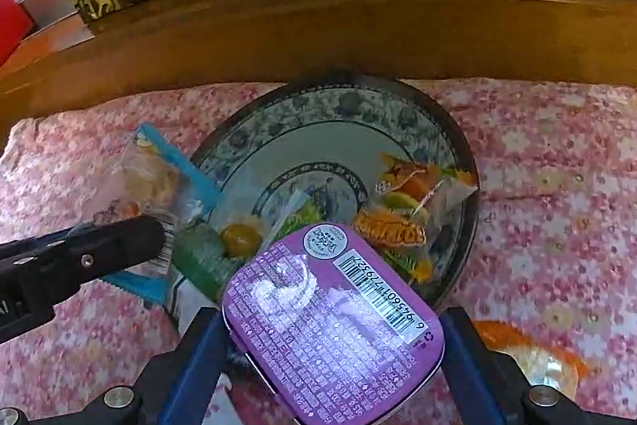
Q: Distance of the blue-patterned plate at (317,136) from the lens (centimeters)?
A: 24.2 centimeters.
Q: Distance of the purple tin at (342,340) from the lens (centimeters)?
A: 10.3 centimeters.
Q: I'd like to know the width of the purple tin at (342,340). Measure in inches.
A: 1.8 inches.
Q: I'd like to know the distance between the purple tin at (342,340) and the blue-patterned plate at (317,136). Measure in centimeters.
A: 15.8 centimeters.
